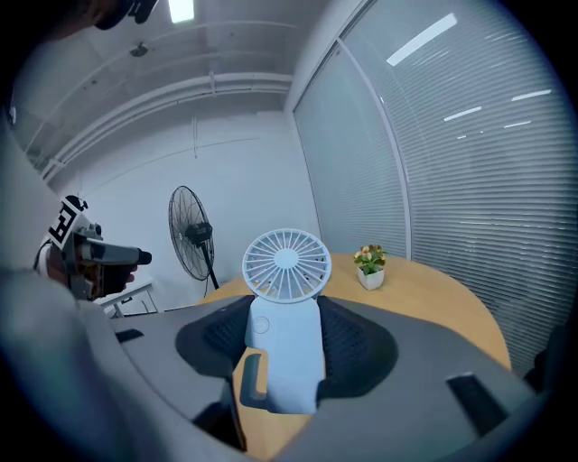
So how far away from us is the small potted plant @ (368,264) in this picture in feet?
1.3 feet

So how far away from us is the small pale-blue handheld fan @ (285,310) in this picture in feet?
0.3 feet

So how far away from us is the surface at (309,117) in this picture in feet?
4.3 feet

So how far away from us is the surface at (272,108) in this picture in feet?
5.9 feet

So how far away from us is the surface at (314,161) in this picture in feet?
4.9 feet

So how far away from us is the surface at (358,261) in this picture in feet?
1.5 feet

How much distance separates the camera from the surface at (226,160) in feet?
5.4 feet

